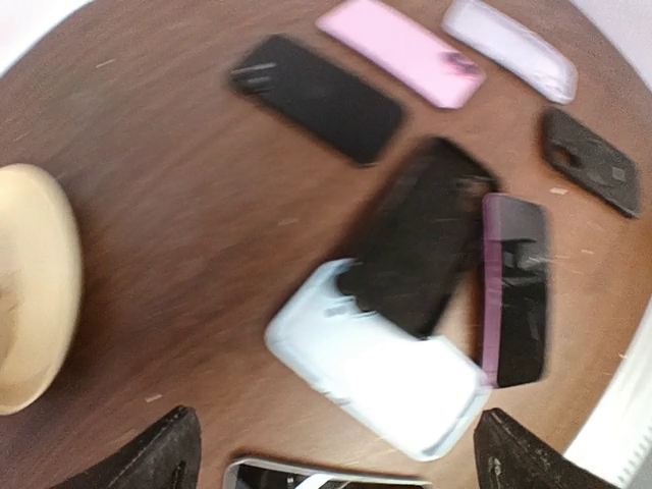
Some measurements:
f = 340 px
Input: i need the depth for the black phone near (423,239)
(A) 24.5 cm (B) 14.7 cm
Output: (A) 24.5 cm
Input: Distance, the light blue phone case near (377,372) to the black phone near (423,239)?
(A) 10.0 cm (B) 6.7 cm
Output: (A) 10.0 cm
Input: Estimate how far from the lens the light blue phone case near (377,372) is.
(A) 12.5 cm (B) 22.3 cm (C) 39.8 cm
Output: (B) 22.3 cm
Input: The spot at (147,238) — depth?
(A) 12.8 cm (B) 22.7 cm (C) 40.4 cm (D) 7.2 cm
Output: (B) 22.7 cm
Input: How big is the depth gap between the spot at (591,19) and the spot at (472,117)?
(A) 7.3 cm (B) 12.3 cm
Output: (A) 7.3 cm
